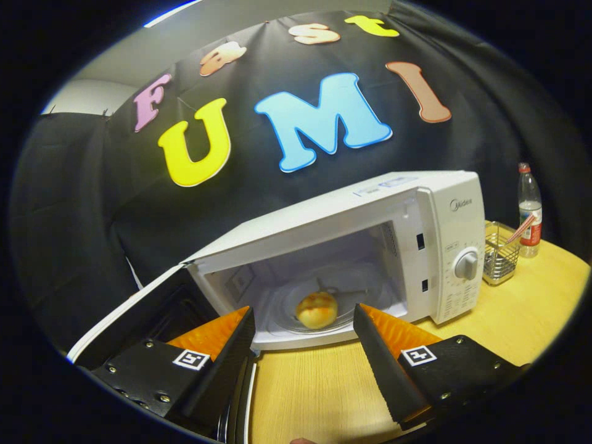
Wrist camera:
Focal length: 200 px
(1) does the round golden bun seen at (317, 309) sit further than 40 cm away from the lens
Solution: No
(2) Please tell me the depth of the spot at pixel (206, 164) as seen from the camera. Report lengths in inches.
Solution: About 23.5 in.
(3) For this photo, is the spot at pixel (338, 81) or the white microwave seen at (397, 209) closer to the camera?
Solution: The white microwave seen at (397, 209) is nearer.
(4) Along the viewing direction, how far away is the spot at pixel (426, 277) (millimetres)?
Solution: Its depth is about 206 mm.
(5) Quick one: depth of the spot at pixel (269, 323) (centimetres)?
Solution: Estimated at 32.6 cm.
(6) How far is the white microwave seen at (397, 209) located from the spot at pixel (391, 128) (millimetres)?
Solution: That's roughly 470 mm.
